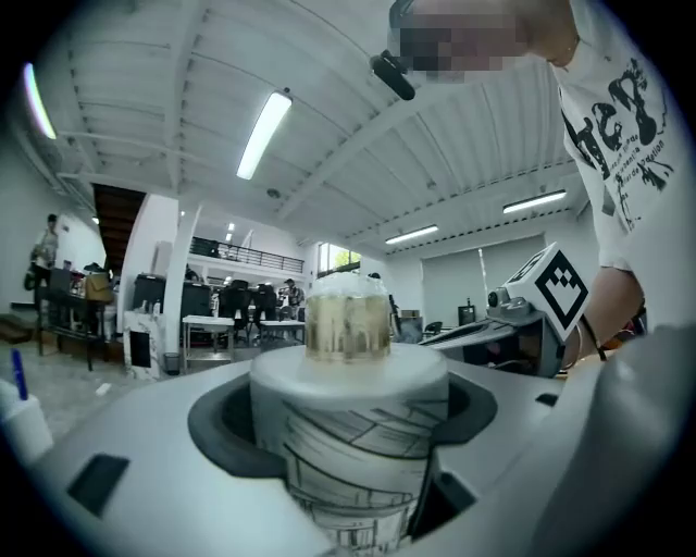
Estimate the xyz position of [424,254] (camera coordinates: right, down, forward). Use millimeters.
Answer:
(2270, -693, 4612)

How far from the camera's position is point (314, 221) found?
3589mm

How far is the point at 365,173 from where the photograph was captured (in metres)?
2.226

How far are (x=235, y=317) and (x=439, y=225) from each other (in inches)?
185.04

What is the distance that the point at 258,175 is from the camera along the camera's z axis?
218.3 cm

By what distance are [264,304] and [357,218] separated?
263.8 cm

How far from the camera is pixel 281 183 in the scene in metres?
2.407

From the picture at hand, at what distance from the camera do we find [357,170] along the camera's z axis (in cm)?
217.0

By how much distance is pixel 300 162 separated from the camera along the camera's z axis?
79.63 inches

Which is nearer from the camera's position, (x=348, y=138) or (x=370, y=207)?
(x=348, y=138)

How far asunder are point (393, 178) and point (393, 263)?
11.047 feet

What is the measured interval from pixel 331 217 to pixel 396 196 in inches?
56.38

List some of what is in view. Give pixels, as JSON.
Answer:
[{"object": "bottle", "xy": [348, 404]}]

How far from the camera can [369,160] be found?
1979 millimetres

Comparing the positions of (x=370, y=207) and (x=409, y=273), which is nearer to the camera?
(x=370, y=207)

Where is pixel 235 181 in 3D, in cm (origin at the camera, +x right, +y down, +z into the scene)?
(-189.7, -162.2, 222.1)

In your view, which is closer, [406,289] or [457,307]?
[457,307]

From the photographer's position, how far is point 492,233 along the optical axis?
3.266 metres
